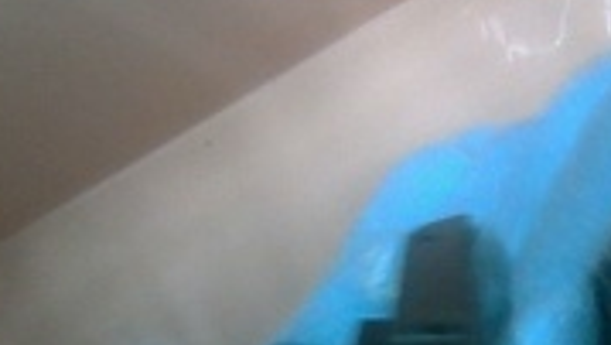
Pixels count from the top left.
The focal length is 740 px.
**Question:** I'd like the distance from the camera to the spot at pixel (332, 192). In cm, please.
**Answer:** 19.2 centimetres

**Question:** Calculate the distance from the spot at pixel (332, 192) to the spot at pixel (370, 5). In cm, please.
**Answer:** 5.5 centimetres

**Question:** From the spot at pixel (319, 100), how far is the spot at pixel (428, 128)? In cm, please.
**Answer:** 3.2 centimetres

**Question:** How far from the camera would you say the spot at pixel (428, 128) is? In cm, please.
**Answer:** 19.3 centimetres

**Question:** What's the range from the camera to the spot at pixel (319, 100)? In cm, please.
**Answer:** 20.6 centimetres

